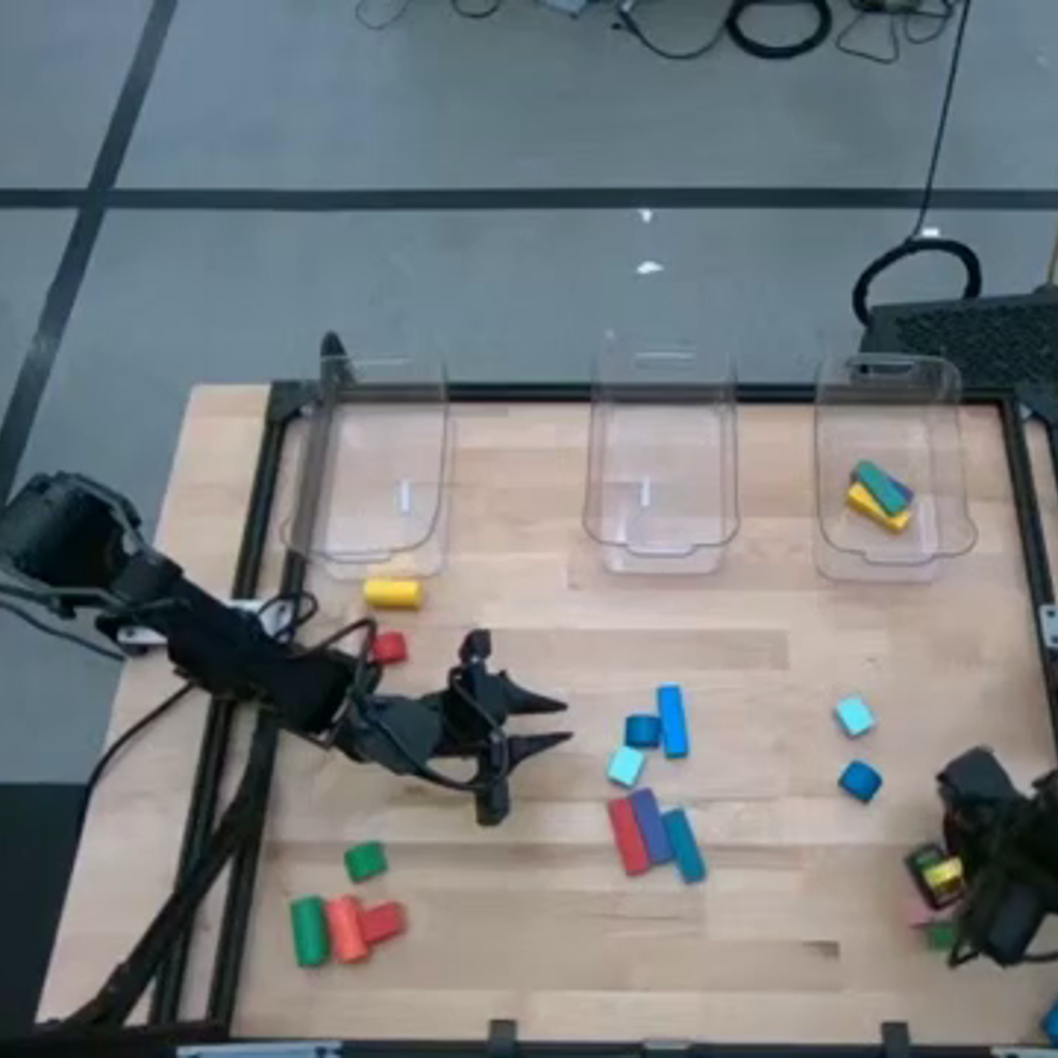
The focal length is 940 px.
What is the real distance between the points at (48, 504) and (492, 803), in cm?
42.5
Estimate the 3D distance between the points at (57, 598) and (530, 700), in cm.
40.8
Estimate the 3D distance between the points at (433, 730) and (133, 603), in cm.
27.3
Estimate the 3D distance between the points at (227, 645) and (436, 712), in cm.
19.3
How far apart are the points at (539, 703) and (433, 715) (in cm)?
10.9
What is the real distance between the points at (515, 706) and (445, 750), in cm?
8.8
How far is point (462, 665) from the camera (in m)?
0.839
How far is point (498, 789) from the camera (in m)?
0.838
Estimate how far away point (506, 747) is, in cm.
87.0
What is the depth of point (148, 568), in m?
0.695
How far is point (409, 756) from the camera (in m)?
0.765
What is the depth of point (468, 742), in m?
0.841
